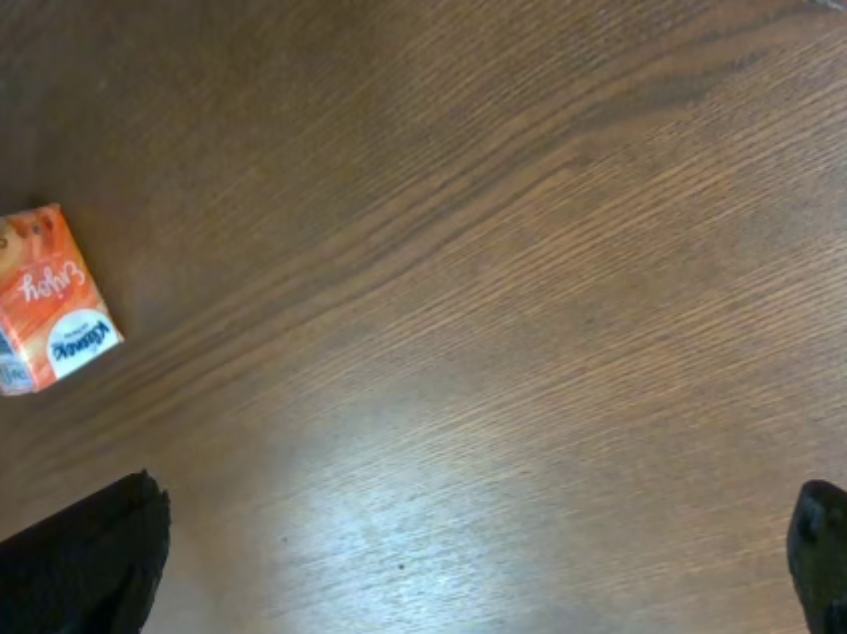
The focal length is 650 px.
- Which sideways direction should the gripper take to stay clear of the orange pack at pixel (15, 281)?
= right
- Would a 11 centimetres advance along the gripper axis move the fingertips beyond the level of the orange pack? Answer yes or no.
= no
